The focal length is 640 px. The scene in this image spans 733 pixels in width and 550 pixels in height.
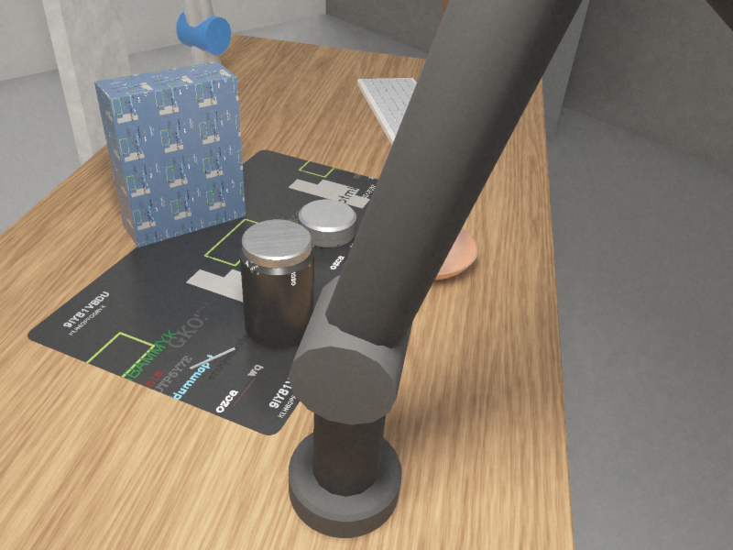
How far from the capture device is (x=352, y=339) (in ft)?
1.483

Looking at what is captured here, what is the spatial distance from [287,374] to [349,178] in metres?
0.464

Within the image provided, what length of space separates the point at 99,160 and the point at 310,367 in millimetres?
796

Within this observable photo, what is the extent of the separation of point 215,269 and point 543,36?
0.643m

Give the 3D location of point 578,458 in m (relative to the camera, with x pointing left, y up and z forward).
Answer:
(-0.517, -0.448, 1.563)

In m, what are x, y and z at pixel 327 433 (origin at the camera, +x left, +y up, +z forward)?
(0.032, -0.131, 0.530)

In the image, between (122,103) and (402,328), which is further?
(122,103)

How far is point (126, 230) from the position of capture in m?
0.928

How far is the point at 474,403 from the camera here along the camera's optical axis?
0.716 metres

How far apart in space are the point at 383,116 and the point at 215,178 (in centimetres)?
46.9

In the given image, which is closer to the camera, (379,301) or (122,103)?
(379,301)

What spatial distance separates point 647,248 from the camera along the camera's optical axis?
2.311 meters

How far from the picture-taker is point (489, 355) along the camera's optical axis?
2.556 ft

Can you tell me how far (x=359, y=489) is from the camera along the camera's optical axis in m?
0.573

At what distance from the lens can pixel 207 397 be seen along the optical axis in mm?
699

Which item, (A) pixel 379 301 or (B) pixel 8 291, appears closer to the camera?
(A) pixel 379 301

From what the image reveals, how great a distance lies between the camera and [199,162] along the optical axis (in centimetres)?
88.6
